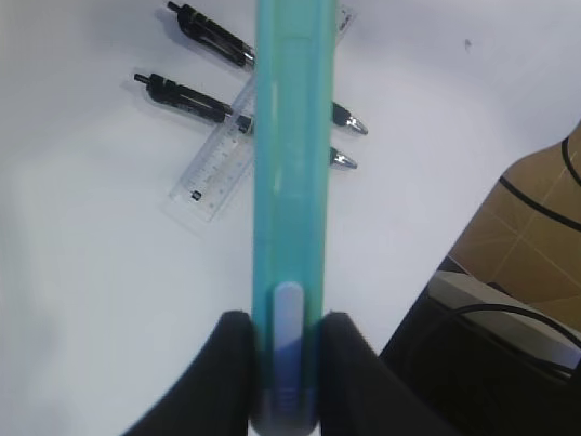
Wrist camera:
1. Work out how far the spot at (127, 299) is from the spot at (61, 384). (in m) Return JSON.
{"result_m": 0.058}
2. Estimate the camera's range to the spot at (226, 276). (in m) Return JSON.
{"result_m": 0.323}
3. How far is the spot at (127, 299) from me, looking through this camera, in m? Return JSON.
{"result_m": 0.310}
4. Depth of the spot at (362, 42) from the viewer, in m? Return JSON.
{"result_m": 0.353}
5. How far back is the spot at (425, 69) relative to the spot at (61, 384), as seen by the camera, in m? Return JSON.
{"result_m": 0.060}
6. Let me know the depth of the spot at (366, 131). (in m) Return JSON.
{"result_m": 0.343}
